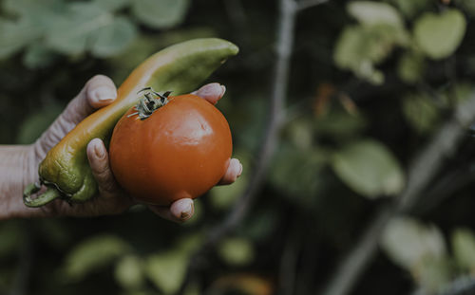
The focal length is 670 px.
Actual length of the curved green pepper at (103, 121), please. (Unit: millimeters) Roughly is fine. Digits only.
173
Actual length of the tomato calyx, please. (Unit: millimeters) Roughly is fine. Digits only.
32
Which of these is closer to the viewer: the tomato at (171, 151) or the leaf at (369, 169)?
tomato
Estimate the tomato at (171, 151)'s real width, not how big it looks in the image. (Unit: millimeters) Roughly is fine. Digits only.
78
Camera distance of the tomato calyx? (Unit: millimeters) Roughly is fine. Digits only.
433
